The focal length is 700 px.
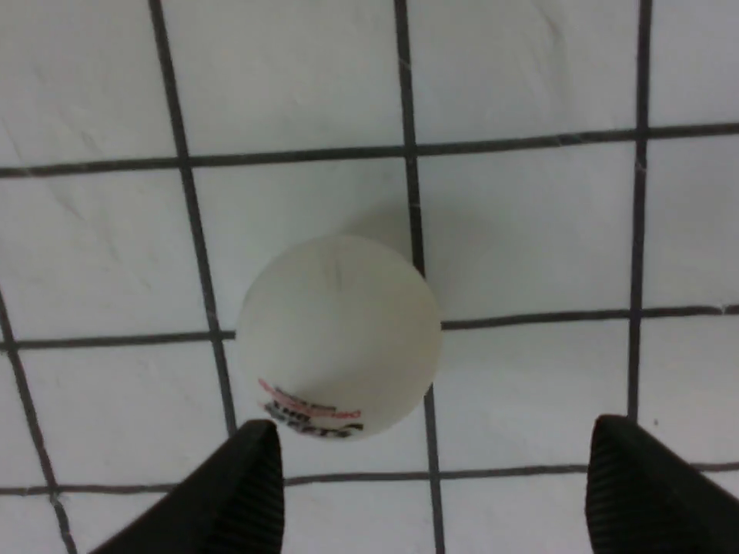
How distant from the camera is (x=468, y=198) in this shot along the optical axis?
0.613ft

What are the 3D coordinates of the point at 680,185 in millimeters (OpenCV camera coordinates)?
(82, -24, 181)

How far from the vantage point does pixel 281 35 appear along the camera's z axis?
17.5 cm

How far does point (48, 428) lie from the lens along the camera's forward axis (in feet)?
0.72

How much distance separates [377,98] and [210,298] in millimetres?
73

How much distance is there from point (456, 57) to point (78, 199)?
106 mm

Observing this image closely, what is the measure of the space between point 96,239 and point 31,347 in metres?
0.04

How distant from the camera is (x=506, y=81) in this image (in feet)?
0.57

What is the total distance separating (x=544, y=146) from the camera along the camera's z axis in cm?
18.0

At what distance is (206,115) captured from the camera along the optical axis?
0.18 metres

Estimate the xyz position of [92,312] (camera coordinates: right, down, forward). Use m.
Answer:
(-0.078, 0.010, 0.204)

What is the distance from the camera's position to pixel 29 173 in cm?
19.1

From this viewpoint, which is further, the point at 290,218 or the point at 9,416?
the point at 9,416

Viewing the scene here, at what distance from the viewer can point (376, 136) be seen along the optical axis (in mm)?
182

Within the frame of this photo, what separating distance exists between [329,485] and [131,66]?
0.14 metres

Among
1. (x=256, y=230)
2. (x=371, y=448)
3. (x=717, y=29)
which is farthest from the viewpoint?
(x=371, y=448)

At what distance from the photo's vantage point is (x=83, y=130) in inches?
7.35

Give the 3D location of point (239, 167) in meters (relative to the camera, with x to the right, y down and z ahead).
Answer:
(-0.034, -0.029, 0.188)

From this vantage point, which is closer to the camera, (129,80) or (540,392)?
(129,80)

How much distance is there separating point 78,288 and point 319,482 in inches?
3.68

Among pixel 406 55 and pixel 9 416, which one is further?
pixel 9 416

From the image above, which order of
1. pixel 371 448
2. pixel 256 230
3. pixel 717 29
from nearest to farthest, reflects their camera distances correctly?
pixel 717 29
pixel 256 230
pixel 371 448

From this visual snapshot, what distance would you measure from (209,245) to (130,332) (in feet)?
0.12
